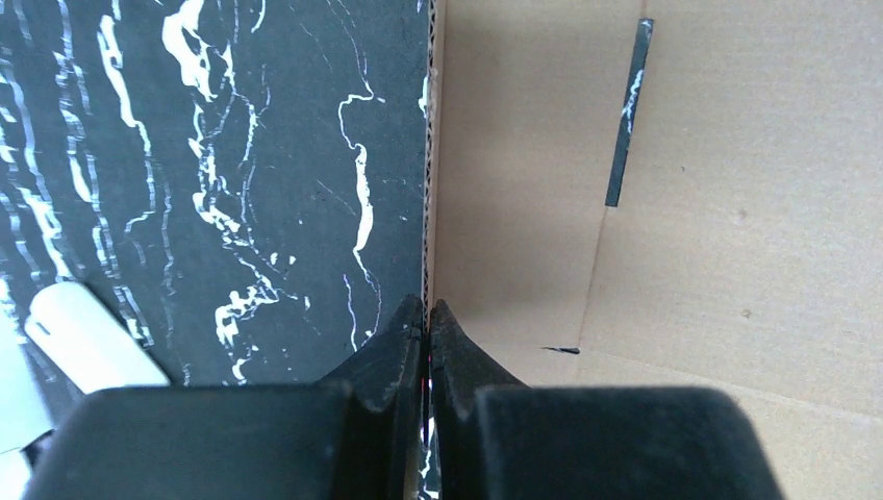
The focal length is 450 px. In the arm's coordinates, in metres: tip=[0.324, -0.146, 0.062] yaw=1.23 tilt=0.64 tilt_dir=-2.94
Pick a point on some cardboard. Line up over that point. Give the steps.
Cardboard: at (725, 296)
Spot straight below the gripper: (465, 263)
Error right in the image ≈ 0.094 m
Error up in the image ≈ 0.001 m
Image right, in the arm's axes = (cos(yaw), sin(yaw)) = (cos(1.23), sin(1.23)) = (0.334, 0.942)
Image up, in the arm's axes = (-sin(yaw), cos(yaw)) = (-0.942, 0.334)
Move = error right · image right + error up · image up = 0.094 · (0.334, 0.942) + 0.001 · (-0.942, 0.334) = (0.030, 0.089) m
Target = tip + move = (0.324, -0.146) + (0.030, 0.089) = (0.354, -0.057) m
Length of the move = √(0.030² + 0.089²) = 0.094 m
Lined up already (within 0.02 m)? 0.094 ≥ 0.02, so no
